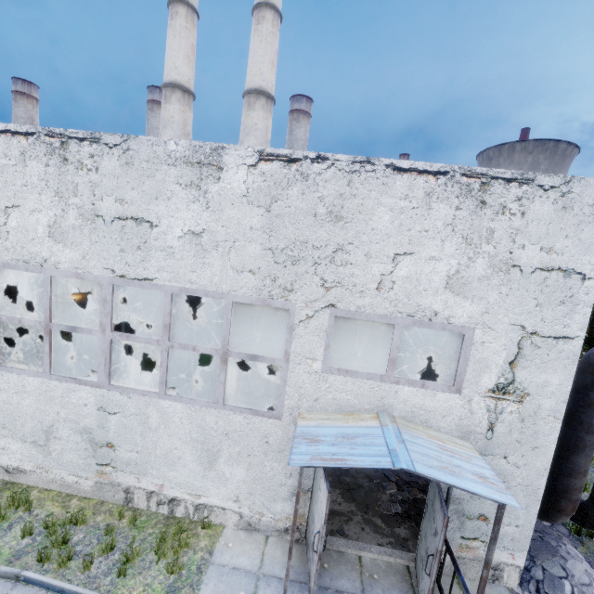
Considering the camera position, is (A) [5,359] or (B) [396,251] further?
(A) [5,359]

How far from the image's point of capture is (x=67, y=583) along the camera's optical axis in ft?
16.6

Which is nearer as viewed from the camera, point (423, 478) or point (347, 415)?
point (347, 415)

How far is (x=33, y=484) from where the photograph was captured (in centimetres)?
702

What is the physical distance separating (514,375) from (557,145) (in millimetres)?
105072

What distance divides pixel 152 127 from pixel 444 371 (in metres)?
86.6

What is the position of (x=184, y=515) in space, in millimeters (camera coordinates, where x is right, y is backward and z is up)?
(-2536, -6680, -4916)

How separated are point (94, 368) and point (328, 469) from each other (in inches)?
431

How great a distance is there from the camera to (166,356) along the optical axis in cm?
628

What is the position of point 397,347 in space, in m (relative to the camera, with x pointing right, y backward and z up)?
(1.94, -5.73, -0.98)

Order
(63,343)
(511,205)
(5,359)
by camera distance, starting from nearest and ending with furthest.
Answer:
(511,205) < (5,359) < (63,343)

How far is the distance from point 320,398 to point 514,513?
4.42 m

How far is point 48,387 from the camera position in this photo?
21.8 feet

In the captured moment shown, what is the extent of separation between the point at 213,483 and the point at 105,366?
3481 millimetres

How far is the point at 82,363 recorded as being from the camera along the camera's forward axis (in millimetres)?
13469

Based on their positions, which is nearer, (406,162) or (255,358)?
(406,162)

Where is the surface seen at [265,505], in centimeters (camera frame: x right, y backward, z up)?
(-67, -643, -451)

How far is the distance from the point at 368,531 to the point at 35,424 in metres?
7.99

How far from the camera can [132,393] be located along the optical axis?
647cm

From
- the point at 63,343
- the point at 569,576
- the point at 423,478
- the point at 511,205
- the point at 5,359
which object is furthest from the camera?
the point at 63,343

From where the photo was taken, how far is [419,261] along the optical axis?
215 inches

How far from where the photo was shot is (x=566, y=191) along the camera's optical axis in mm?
5055

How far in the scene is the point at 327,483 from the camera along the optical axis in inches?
204
